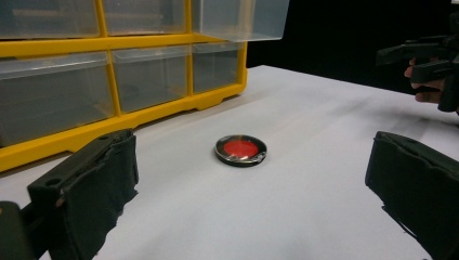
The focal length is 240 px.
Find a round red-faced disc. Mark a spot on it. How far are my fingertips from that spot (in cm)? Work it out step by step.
Where the fingertips would meet: pixel (249, 145), depth ≈ 11.4 cm
Round red-faced disc: pixel (239, 148), depth ≈ 27.8 cm
Ahead = object depth - fingertip depth = 27.8 - 11.4 = 16.4 cm
Right of the fingertips ≈ 0.2 cm
Down from the fingertips ≈ 1.5 cm
Total distance = sqrt(ahead^2 + right^2 + down^2) = sqrt(16.4^2 + 0.2^2 + 1.5^2) = 16.5 cm
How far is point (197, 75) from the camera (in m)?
0.384
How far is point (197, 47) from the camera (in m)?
0.353
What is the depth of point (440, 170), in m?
0.063
